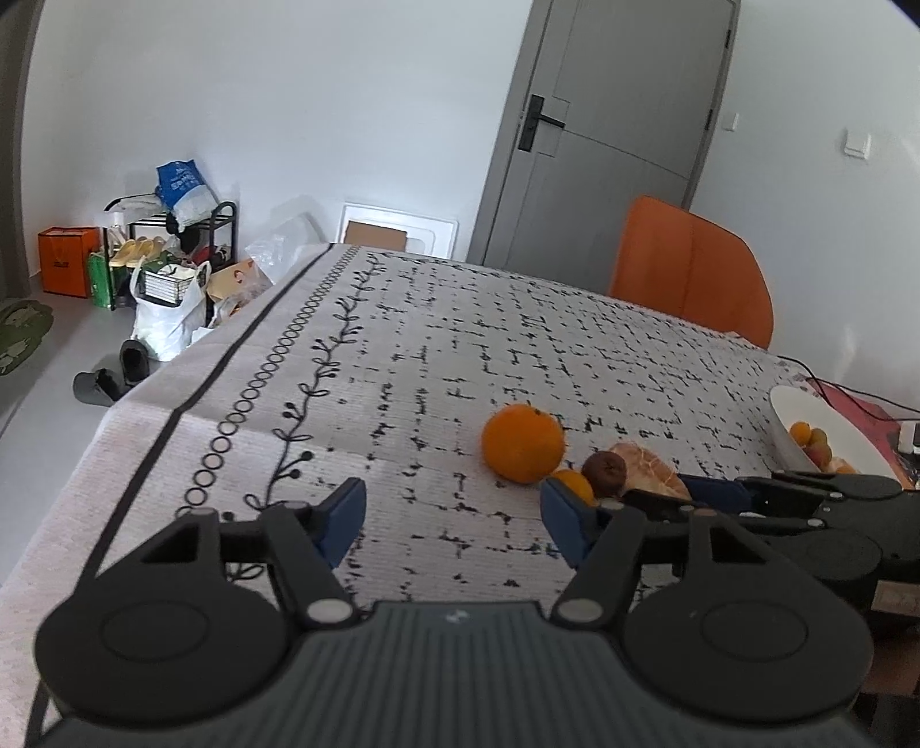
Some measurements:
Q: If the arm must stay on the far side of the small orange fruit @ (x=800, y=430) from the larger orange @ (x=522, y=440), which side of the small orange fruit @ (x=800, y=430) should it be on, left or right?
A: right
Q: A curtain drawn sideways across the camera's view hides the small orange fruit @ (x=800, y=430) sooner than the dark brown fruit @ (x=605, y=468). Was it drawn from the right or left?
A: right
